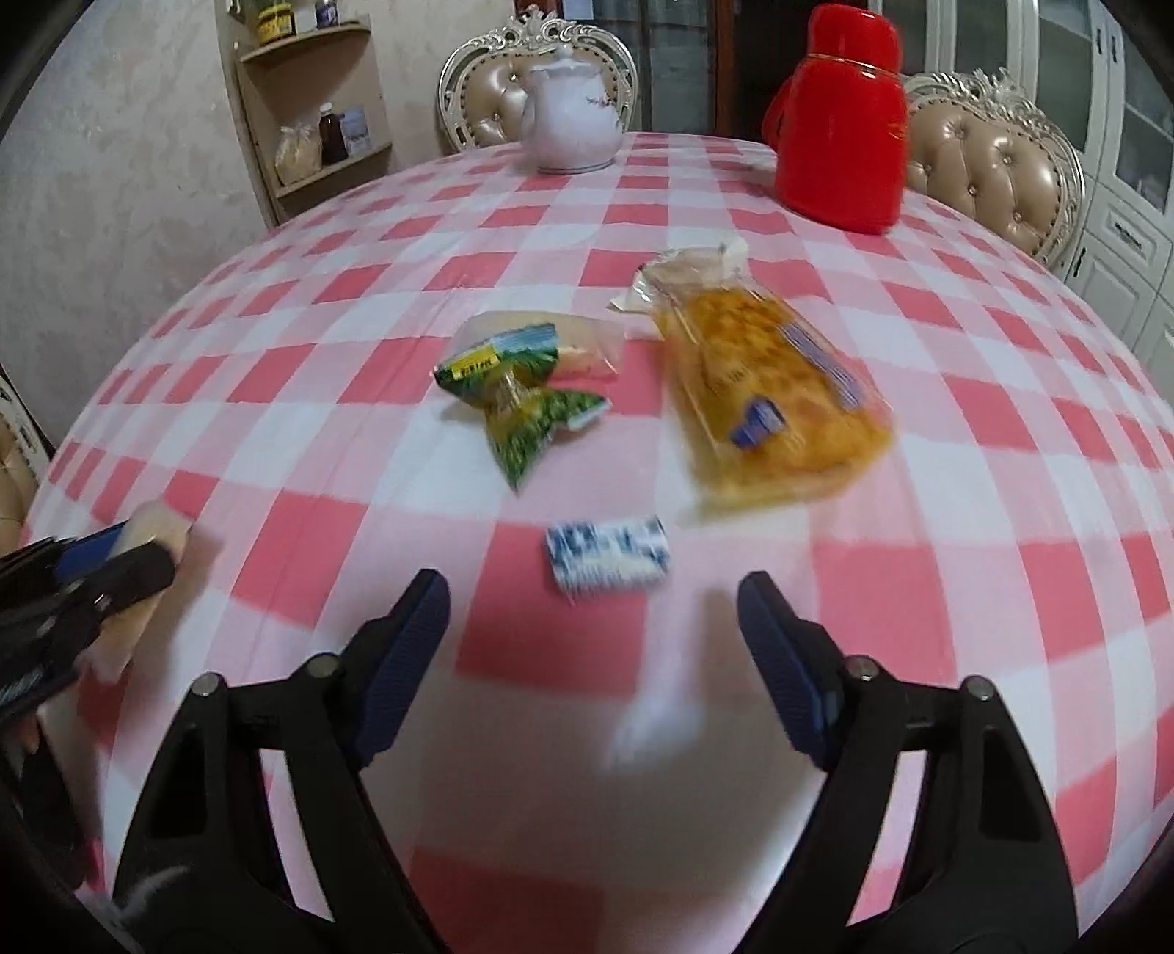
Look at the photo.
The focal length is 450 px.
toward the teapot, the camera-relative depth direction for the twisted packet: farther
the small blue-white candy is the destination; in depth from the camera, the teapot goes closer
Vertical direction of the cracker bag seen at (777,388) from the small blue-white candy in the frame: up
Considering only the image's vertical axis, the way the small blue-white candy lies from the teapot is down.
